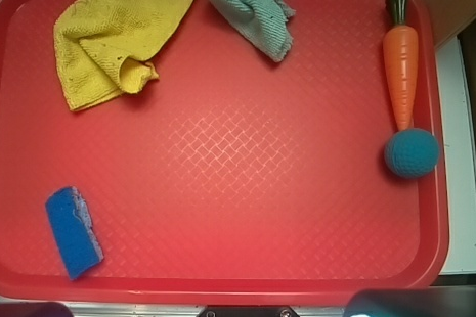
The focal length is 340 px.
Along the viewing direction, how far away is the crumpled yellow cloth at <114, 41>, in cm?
The distance between the lens and the crumpled yellow cloth at <114, 41> is 30.0 centimetres.
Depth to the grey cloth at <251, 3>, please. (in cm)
Measured from the camera, the grey cloth at <251, 3> is 28.2 centimetres away.
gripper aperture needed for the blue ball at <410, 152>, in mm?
Side to side, the width of the blue ball at <410, 152> is about 42 millimetres.
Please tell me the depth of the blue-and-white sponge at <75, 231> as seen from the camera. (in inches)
Seen from the camera, the blue-and-white sponge at <75, 231> lies at a depth of 11.0 inches.
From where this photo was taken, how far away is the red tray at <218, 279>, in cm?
The estimated depth of the red tray at <218, 279> from the camera is 29.0 centimetres.
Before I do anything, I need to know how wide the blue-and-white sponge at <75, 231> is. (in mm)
Measured across, the blue-and-white sponge at <75, 231> comes to 33 millimetres.
